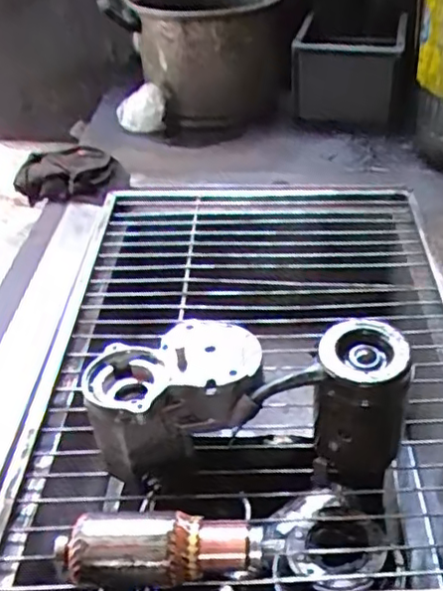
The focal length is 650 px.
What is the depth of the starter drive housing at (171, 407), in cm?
54.7
